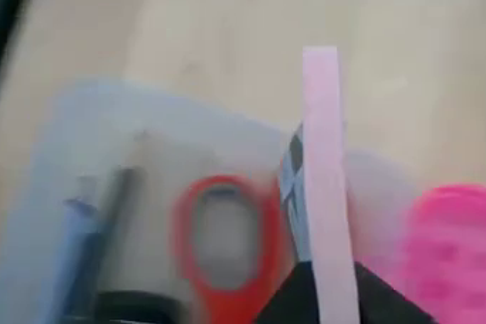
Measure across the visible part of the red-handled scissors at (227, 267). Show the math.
True size ~ 3.8 cm
Edge pixels: (181, 267), (277, 267)
Size in the image = 277 - 181 = 96 px
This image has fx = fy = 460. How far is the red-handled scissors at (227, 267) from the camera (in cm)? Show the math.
Distance from the camera = focal length * true size / size in the image = 460 * 3.8 / 96 = 18.2 cm
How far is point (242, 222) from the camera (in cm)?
18.6
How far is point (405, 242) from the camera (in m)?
0.186
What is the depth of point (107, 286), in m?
0.181
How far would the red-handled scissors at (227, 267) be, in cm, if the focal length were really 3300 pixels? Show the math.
Distance from the camera = focal length * true size / size in the image = 3300 * 3.8 / 96 = 130.6 cm
